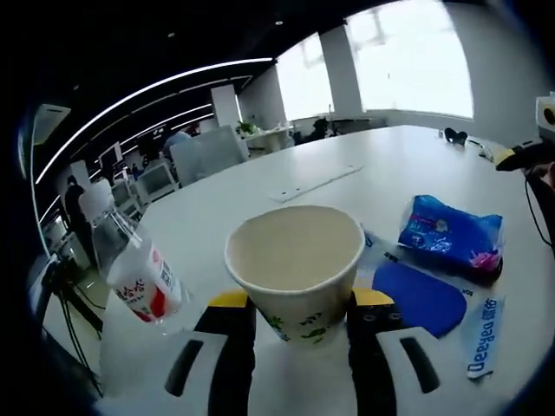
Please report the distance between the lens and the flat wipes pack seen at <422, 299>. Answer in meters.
The flat wipes pack seen at <422, 299> sits about 0.129 m away.
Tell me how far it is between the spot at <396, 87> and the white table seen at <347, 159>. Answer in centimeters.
Close to 232.9 cm.
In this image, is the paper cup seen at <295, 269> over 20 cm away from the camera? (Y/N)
N
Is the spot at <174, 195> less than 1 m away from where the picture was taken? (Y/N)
Y
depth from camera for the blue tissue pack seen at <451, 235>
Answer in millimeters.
That's 157 mm.
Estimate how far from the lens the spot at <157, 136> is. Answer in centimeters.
It's 221.0 cm away.
